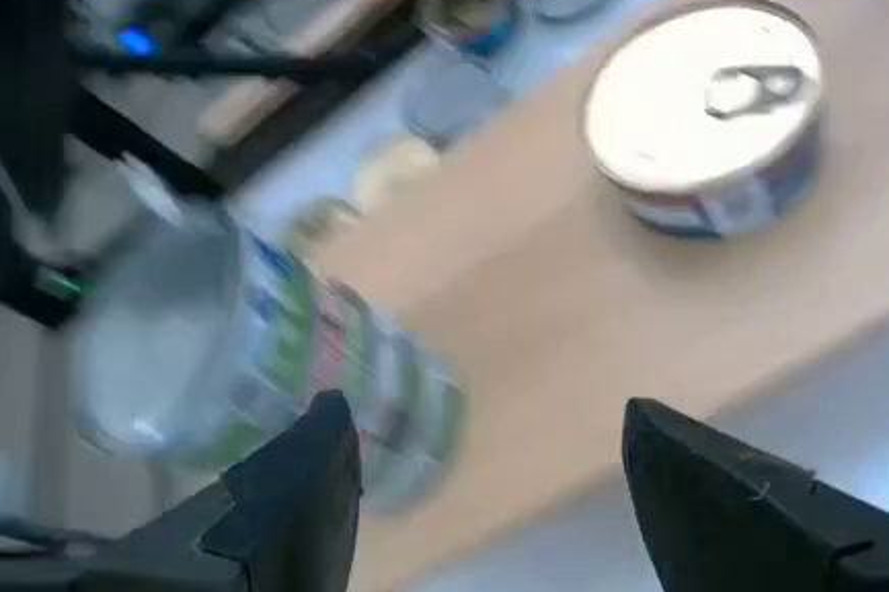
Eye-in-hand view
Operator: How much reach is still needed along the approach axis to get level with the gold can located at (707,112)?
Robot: 149 mm
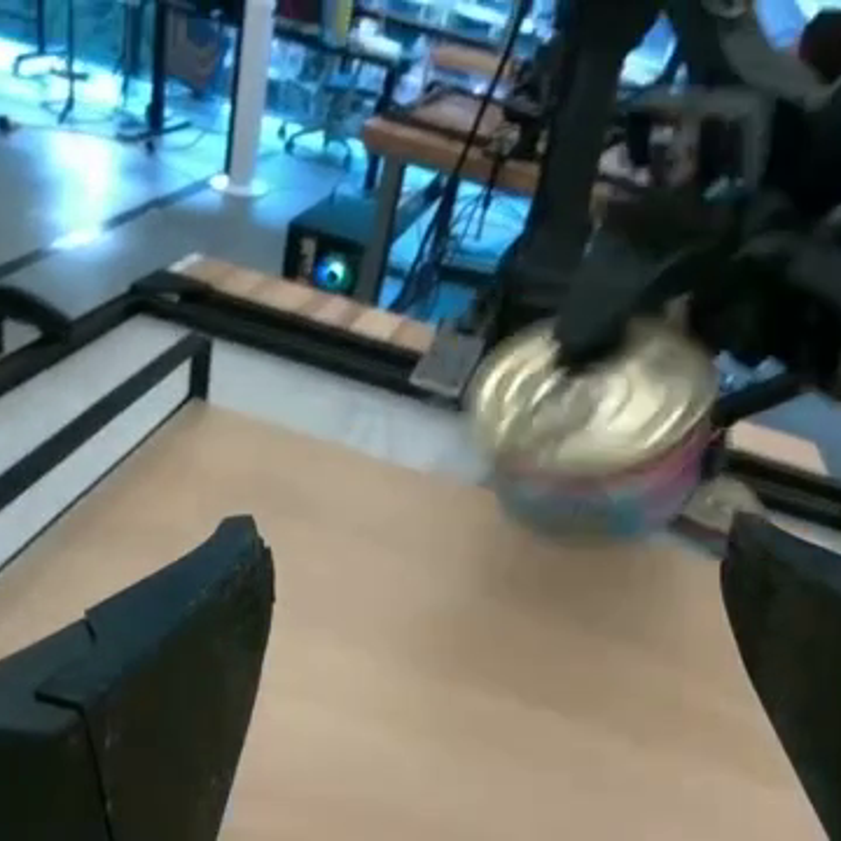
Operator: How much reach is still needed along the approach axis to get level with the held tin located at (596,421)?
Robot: 165 mm
